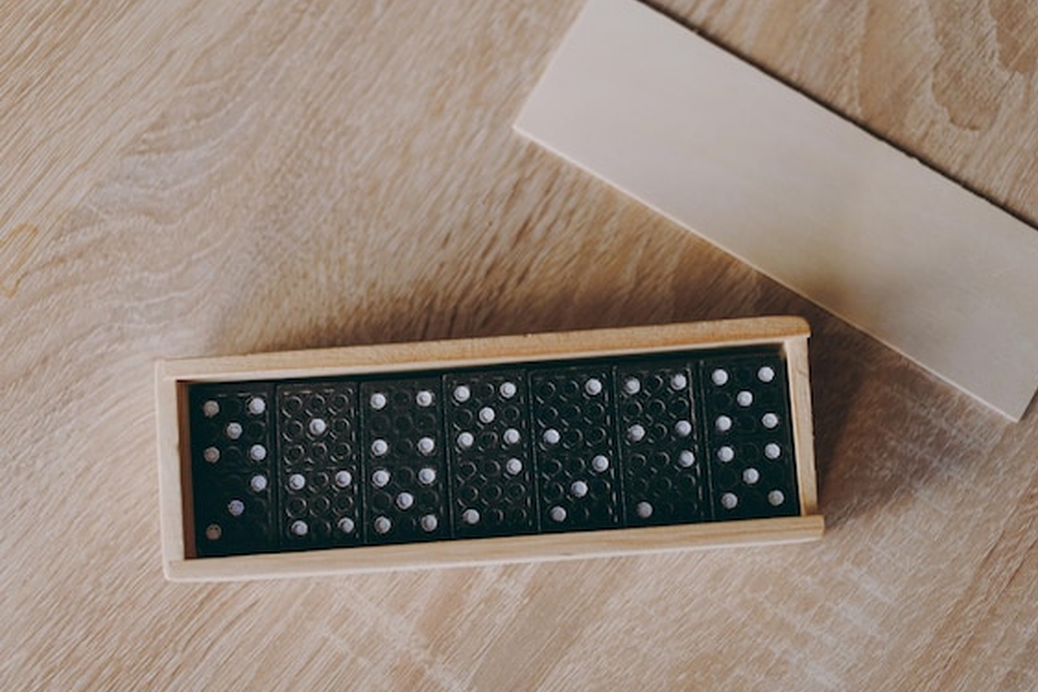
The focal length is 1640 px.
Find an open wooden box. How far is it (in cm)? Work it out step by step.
Pixel: (454, 362)
Endpoints: (161, 473), (808, 423)
Size in the image = √((808 - 161)² + (473 - 423)²) = 649 px
Real size ≈ 14.9 cm
Depth = focal length × real size / size in the image = 1640 × 14.9 / 649 = 37.7 cm
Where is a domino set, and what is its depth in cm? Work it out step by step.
Pixel: (489, 451)
Endpoints: (163, 473), (810, 429)
Size in the image = √((810 - 163)² + (473 - 429)²) = 648 px
Real size ≈ 15.1 cm
Depth = focal length × real size / size in the image = 1640 × 15.1 / 648 = 38.2 cm
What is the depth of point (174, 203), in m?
0.417
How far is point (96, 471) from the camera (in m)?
0.413
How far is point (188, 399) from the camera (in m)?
0.384
